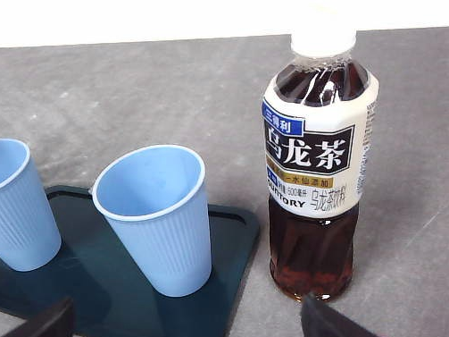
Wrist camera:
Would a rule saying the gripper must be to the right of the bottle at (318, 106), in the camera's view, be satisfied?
no
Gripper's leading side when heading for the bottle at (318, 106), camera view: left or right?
right
